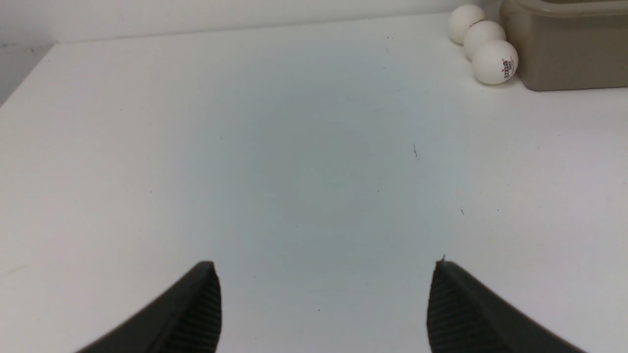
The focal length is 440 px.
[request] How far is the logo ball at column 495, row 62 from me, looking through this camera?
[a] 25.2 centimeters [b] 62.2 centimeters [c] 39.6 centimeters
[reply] [c]
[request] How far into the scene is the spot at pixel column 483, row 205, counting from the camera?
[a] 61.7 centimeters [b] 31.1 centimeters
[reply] [b]
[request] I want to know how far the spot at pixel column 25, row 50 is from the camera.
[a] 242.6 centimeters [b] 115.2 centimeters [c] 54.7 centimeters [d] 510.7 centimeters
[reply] [c]
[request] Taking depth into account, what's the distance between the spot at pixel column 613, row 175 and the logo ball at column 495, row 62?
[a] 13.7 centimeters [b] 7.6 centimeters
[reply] [a]
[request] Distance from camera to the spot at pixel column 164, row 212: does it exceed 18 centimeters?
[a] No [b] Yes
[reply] [b]
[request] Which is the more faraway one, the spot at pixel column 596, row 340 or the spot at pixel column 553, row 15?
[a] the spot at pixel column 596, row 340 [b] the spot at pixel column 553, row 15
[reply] [b]
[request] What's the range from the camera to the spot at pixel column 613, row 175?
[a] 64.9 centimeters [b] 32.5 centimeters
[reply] [b]
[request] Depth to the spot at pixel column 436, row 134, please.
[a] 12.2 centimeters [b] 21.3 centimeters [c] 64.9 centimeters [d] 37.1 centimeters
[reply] [d]
